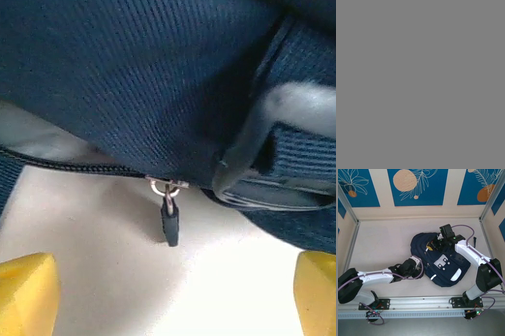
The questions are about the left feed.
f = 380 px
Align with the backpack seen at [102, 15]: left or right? left
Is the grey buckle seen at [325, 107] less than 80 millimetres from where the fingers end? yes
